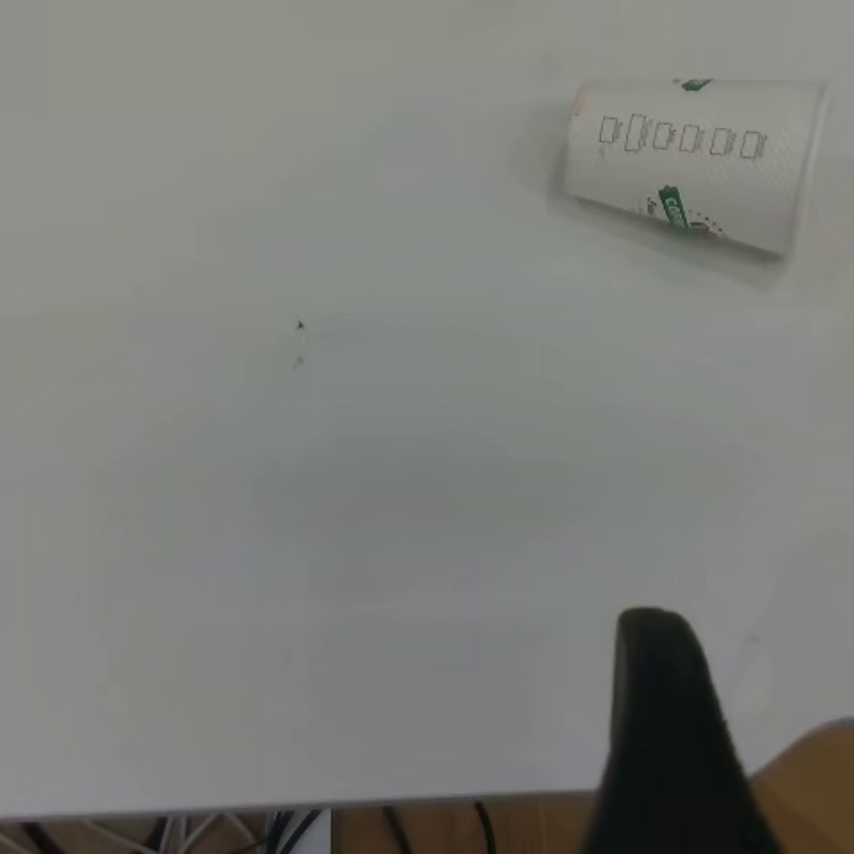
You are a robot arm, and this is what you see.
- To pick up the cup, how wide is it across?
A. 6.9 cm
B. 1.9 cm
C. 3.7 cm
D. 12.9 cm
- A. 6.9 cm
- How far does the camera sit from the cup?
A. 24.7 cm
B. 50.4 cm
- B. 50.4 cm
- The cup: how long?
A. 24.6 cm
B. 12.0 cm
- B. 12.0 cm
